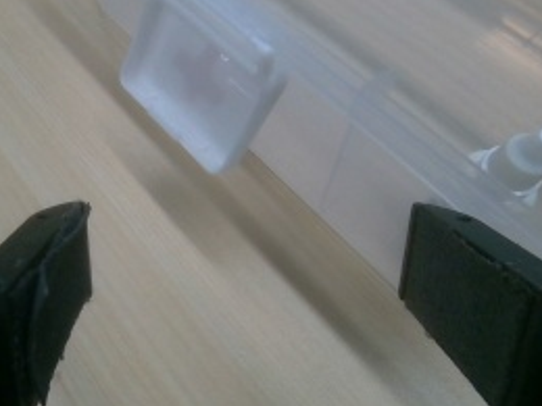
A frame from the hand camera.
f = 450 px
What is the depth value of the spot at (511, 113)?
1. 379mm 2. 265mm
2
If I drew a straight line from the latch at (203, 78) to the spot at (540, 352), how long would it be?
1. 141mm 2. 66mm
1
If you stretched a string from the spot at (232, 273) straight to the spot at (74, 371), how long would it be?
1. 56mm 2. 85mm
2
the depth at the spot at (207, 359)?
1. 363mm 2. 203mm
2
